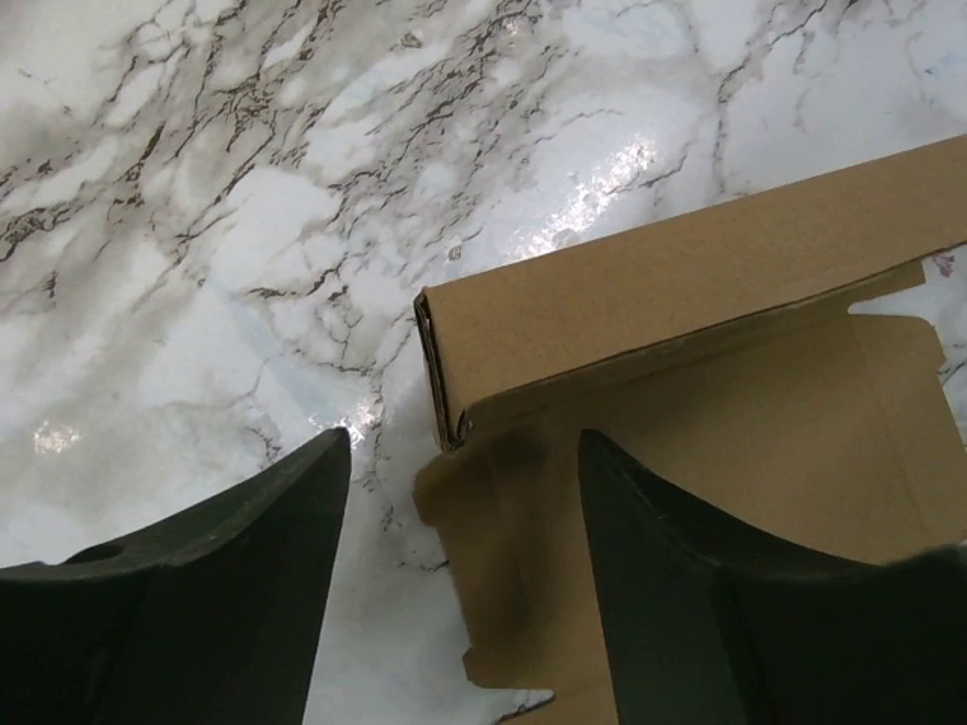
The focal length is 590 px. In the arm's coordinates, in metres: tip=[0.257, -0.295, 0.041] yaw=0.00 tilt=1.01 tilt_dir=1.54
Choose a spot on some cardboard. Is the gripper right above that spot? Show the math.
Cardboard: pixel (559, 343)
Going straight down, the gripper lands at: (462, 444)
Offset right in the picture ≈ 0.014 m
Offset up in the picture ≈ 0.014 m
Picture right, in the arm's axes = (cos(yaw), sin(yaw)) = (cos(0.00), sin(0.00)) = (1.000, 0.000)
Picture up, in the arm's axes = (-sin(yaw), cos(yaw)) = (0.000, 1.000)
Move = offset right × picture right + offset up × picture up = 0.014 × (1.000, 0.000) + 0.014 × (0.000, 1.000) = (0.014, 0.014) m
Target = tip + move = (0.257, -0.295) + (0.014, 0.014) = (0.271, -0.281) m
Length of the move = √(0.014² + 0.014²) = 0.01980 m
Lined up (within 0.02 m)? 0.01980 < 0.02, so yes
